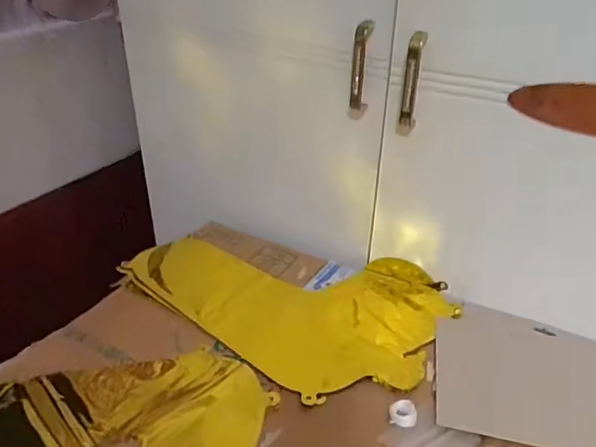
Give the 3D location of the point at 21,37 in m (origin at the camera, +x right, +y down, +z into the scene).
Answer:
(-0.562, -0.379, 1.055)

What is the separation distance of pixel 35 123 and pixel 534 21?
100.4 cm

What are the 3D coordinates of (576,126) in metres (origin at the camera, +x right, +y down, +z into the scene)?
(0.276, -0.096, 0.514)

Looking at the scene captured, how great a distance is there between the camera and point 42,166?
1.192 metres

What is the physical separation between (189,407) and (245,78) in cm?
58.5

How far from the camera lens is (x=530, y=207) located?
27.37 inches

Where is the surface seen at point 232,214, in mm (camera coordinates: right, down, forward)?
(-123, -18, 974)

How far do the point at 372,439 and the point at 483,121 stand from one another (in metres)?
0.430

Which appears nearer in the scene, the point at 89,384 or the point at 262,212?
the point at 89,384

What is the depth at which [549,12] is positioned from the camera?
2.350ft

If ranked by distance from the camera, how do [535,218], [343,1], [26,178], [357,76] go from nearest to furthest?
[357,76], [535,218], [343,1], [26,178]

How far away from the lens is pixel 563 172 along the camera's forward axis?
676mm

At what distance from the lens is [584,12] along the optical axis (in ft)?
2.276

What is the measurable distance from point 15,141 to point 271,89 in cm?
58.9

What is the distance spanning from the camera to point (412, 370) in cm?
57.2

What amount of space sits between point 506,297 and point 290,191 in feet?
1.415

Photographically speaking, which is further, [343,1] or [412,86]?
[343,1]

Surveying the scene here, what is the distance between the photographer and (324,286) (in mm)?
703

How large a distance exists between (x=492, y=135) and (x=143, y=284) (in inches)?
20.08

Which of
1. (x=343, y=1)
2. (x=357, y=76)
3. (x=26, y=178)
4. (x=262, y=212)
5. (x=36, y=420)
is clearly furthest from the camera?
(x=26, y=178)

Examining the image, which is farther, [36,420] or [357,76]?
[357,76]

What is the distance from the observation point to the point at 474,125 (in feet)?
2.267

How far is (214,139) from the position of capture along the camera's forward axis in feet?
3.126
